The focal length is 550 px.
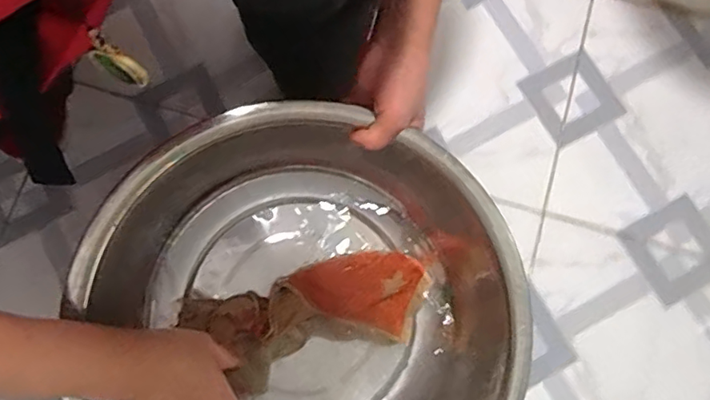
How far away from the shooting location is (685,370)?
23.49 inches

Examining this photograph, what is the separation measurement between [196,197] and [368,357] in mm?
241

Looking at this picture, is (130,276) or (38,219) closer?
(130,276)

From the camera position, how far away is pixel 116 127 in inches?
26.00

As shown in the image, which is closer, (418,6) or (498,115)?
(418,6)

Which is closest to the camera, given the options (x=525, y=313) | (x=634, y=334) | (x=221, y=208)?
(x=525, y=313)

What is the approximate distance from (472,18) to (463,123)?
13.8cm

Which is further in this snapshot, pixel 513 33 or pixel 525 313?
pixel 513 33

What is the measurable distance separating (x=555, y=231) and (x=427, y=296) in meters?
0.175

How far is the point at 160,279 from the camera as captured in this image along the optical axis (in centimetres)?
53.0

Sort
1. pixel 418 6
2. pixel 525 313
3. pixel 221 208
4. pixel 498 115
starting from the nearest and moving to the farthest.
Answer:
1. pixel 418 6
2. pixel 525 313
3. pixel 221 208
4. pixel 498 115

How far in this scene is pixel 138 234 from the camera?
51.0 cm

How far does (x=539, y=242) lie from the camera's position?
62.9 centimetres

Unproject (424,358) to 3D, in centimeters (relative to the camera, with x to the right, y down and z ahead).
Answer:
(7.3, 16.6, 57.5)

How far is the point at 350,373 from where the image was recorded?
574 millimetres

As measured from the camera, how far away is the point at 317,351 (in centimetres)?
58.3

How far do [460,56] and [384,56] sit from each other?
10.28 inches

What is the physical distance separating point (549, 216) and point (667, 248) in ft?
0.443

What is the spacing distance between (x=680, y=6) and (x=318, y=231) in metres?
0.527

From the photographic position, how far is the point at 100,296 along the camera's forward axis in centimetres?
49.5

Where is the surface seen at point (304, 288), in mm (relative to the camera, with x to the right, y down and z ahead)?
(-52, 91, 560)

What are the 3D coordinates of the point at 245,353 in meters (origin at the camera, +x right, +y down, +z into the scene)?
(-0.109, 0.153, 0.546)

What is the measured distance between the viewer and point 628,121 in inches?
25.75
